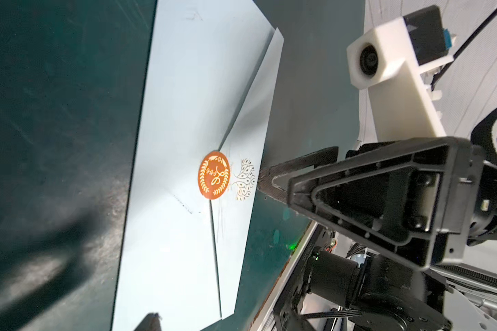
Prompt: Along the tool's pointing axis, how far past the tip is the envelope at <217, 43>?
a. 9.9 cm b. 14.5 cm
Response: a

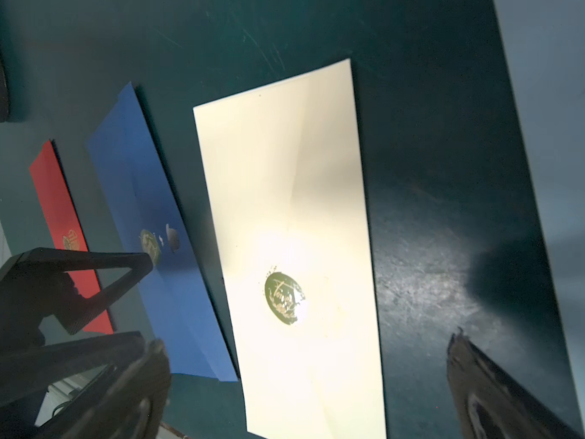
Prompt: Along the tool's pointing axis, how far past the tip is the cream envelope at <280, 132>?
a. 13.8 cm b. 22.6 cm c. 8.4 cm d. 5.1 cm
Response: c

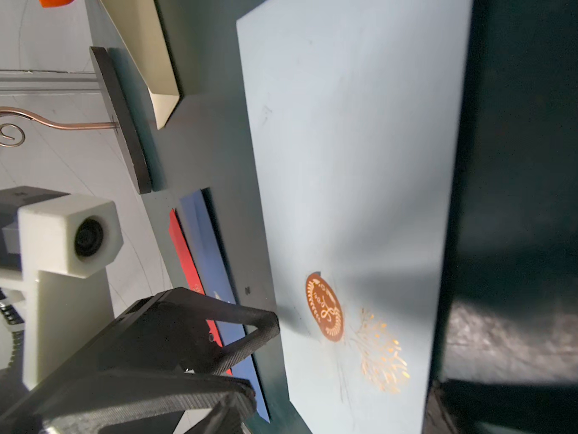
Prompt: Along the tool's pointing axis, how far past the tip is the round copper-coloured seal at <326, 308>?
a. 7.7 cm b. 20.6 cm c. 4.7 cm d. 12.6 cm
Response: c

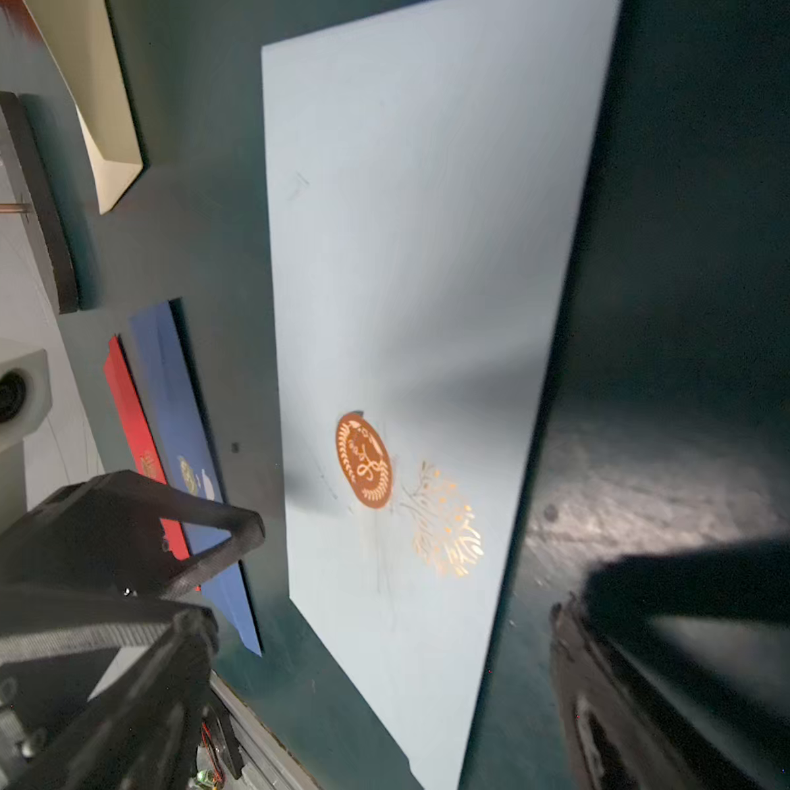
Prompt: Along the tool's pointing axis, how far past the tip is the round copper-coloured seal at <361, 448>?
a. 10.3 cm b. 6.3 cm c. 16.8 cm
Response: b

